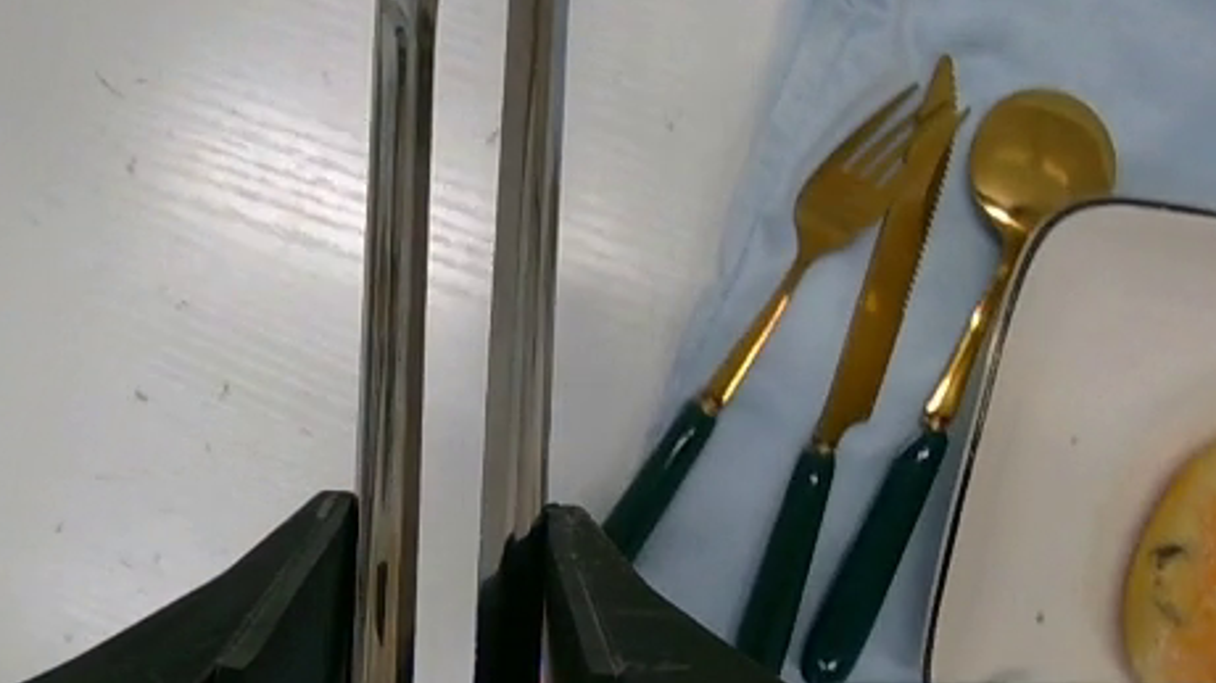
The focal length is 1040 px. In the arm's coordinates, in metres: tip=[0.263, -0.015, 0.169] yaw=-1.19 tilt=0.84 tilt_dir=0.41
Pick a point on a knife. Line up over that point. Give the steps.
Knife: pixel (906, 238)
Going straight down, the gripper lands at: (487, 436)
Offset right in the picture ≈ 0.118 m
Offset up in the picture ≈ 0.057 m
Picture right, in the arm's axes = (cos(yaw), sin(yaw)) = (cos(-1.19), sin(-1.19)) = (0.372, -0.928)
Picture up, in the arm's axes = (-sin(yaw), cos(yaw)) = (0.928, 0.372)
Move = offset right × picture right + offset up × picture up = 0.118 × (0.372, -0.928) + 0.057 × (0.928, 0.372) = (0.097, -0.088) m
Goal = tip + move = (0.263, -0.015) + (0.097, -0.088) = (0.360, -0.103) m
Length of the move = √(0.097² + (-0.088)²) = 0.131 m
Lined up before moving (within 0.02 m)? 0.131 ≥ 0.02, so no
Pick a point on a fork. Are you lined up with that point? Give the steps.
Fork: pixel (842, 212)
Going straight down, the gripper lands at: (487, 436)
Offset right in the picture ≈ 0.099 m
Offset up in the picture ≈ 0.065 m
Picture right, in the arm's axes = (cos(yaw), sin(yaw)) = (cos(-1.19), sin(-1.19)) = (0.372, -0.928)
Picture up, in the arm's axes = (-sin(yaw), cos(yaw)) = (0.928, 0.372)
Move = offset right × picture right + offset up × picture up = 0.099 × (0.372, -0.928) + 0.065 × (0.928, 0.372) = (0.097, -0.068) m
Goal = tip + move = (0.263, -0.015) + (0.097, -0.068) = (0.360, -0.083) m
Length of the move = √(0.097² + (-0.068)²) = 0.118 m
Lined up (within 0.02 m)? 0.118 ≥ 0.02, so no
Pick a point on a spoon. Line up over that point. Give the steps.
Spoon: pixel (1040, 159)
Going straight down, the gripper lands at: (487, 436)
Offset right in the picture ≈ 0.155 m
Offset up in the picture ≈ 0.079 m
Picture right, in the arm's axes = (cos(yaw), sin(yaw)) = (cos(-1.19), sin(-1.19)) = (0.372, -0.928)
Picture up, in the arm's axes = (-sin(yaw), cos(yaw)) = (0.928, 0.372)
Move = offset right × picture right + offset up × picture up = 0.155 × (0.372, -0.928) + 0.079 × (0.928, 0.372) = (0.131, -0.114) m
Goal = tip + move = (0.263, -0.015) + (0.131, -0.114) = (0.394, -0.129) m
Length of the move = √(0.131² + (-0.114)²) = 0.174 m
Lined up before moving (within 0.02 m)? 0.174 ≥ 0.02, so no
